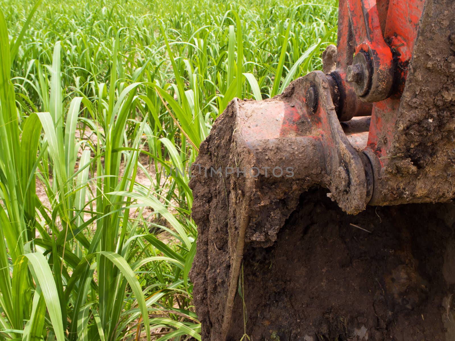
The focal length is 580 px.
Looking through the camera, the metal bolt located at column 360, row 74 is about 114 cm away.
